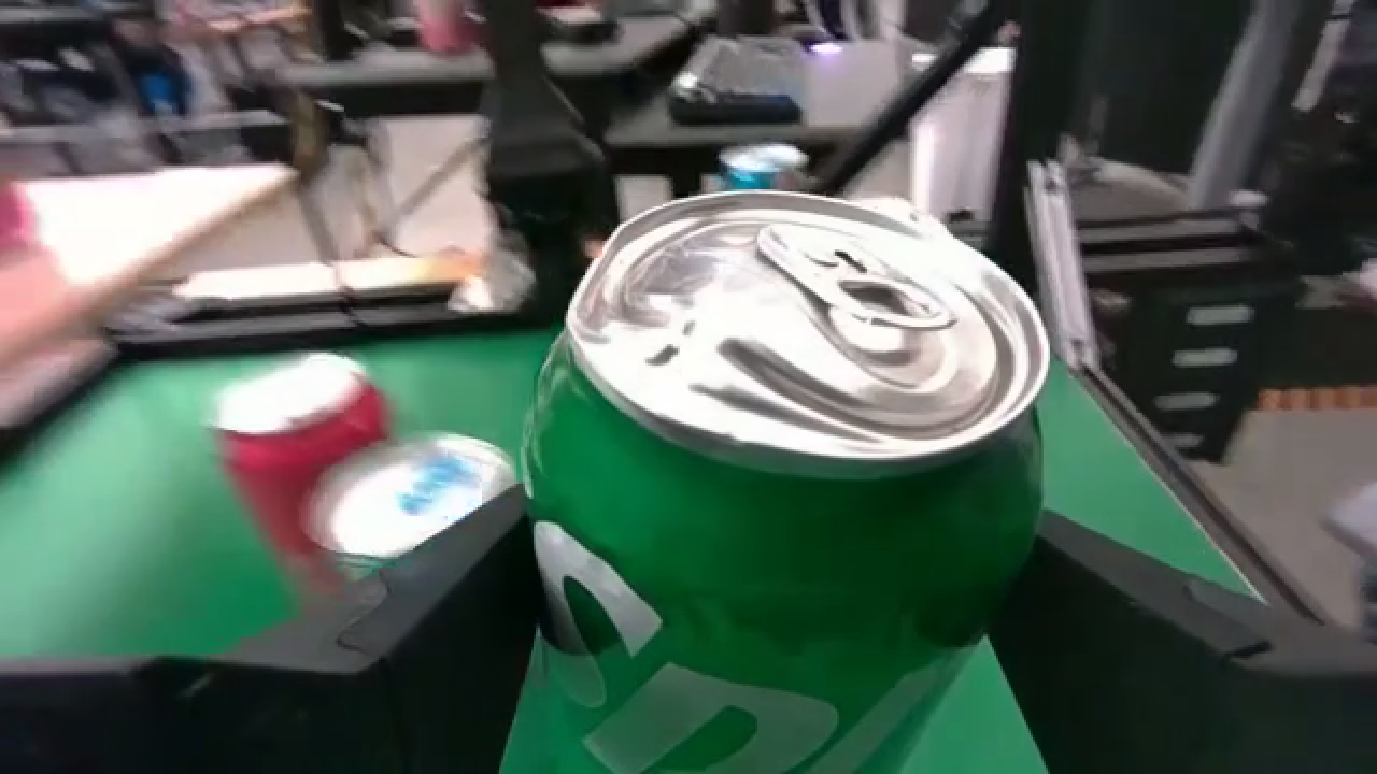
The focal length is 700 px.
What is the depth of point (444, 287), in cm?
61.7
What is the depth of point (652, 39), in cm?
96.1
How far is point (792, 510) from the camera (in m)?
0.062
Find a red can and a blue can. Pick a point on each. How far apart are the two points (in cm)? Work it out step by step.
Red can: pixel (304, 411), depth ~ 26.2 cm
Blue can: pixel (758, 164), depth ~ 44.8 cm
Difference in the image plane ~ 24.4 cm
Depth difference = 44.8 - 26.2 = 18.6 cm
Distance = sqrt(difference in the image plane**2 + depth difference**2) = sqrt(24.4**2 + 18.6**2) = 30.7 cm
